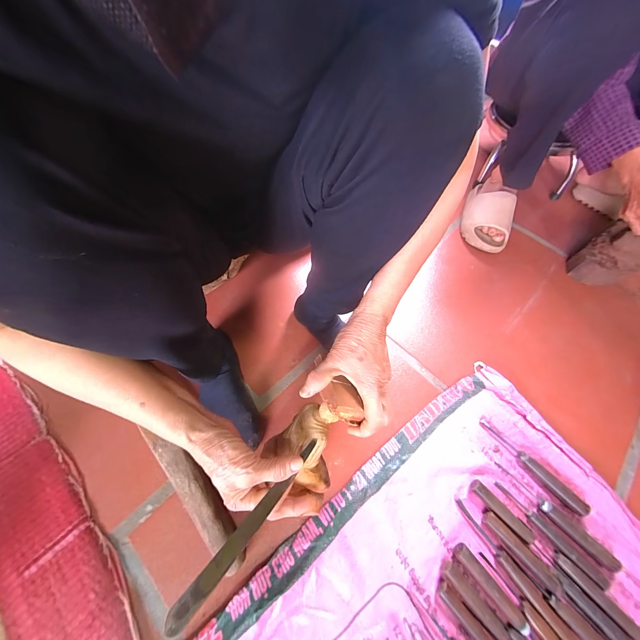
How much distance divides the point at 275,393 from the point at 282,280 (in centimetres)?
23.8

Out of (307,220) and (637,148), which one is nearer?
(307,220)

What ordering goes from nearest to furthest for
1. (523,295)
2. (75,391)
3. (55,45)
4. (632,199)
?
(55,45), (75,391), (632,199), (523,295)

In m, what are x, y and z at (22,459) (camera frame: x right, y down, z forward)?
(-0.442, 0.207, 0.406)

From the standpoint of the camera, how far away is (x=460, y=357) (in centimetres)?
53.5

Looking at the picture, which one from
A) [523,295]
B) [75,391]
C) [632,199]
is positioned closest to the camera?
[75,391]

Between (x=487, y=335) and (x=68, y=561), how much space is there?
75.2cm

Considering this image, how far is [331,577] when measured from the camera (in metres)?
0.358

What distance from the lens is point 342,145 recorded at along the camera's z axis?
19.4 centimetres

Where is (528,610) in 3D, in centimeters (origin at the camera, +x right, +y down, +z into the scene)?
(27.1, 37.7, 35.5)

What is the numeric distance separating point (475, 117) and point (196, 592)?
17.53 inches

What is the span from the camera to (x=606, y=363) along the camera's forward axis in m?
0.528

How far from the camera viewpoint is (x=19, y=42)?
0.117 metres

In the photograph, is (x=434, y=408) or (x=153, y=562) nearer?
(x=153, y=562)

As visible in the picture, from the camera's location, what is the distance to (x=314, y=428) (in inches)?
12.99

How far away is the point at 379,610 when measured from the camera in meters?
0.352

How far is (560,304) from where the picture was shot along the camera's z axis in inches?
23.68

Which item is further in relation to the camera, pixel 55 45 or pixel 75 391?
pixel 75 391

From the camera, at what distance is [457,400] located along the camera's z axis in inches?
19.37

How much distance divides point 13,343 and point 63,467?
0.291m

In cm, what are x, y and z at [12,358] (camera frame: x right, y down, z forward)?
(-26.5, 3.3, 23.6)

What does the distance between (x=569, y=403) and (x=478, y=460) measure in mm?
201

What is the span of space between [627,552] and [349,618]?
40.1 centimetres
